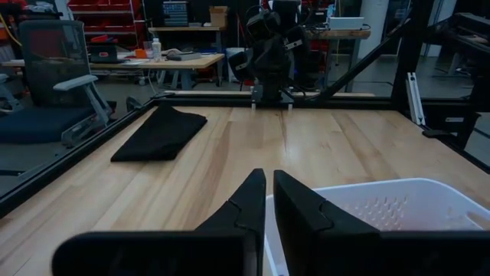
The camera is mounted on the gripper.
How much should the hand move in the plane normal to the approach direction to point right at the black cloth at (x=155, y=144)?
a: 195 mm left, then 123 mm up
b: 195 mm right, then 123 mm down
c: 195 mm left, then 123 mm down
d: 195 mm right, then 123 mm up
c
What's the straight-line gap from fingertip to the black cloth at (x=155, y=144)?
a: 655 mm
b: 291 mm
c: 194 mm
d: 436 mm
d
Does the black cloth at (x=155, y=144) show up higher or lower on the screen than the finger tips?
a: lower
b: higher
b
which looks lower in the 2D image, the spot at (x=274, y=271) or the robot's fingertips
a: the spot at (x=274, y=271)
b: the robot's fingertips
a
